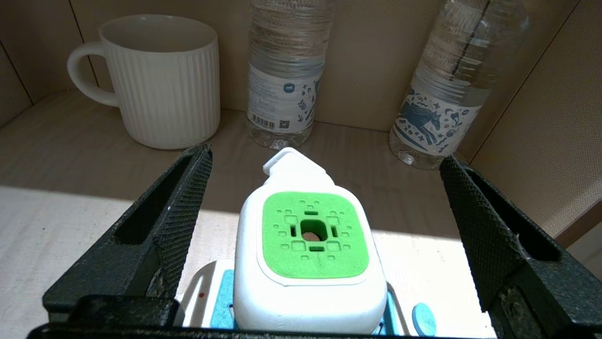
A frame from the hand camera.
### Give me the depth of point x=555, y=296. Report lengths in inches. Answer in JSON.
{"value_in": 2.6}

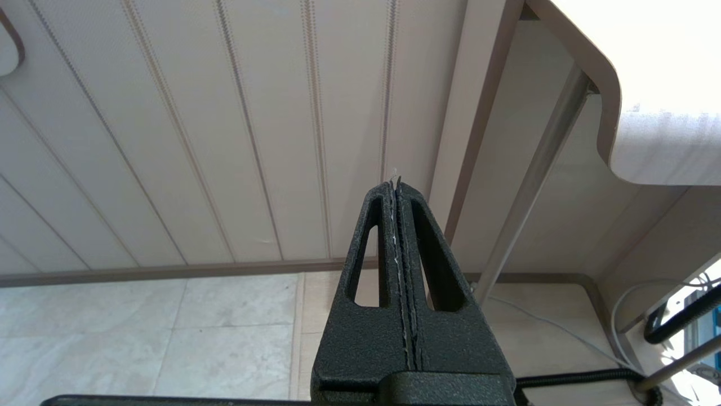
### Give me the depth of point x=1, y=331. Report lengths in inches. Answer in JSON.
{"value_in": 34.8}

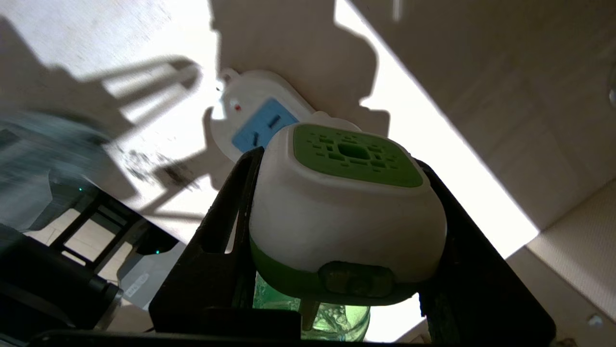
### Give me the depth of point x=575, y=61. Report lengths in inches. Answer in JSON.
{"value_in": 8.1}

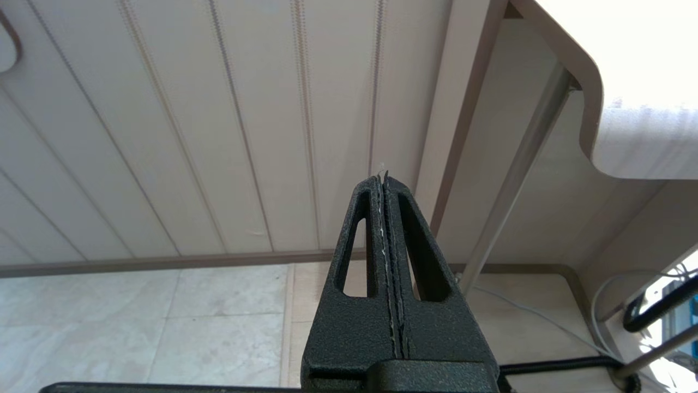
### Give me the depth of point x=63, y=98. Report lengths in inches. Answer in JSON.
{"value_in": 23.7}

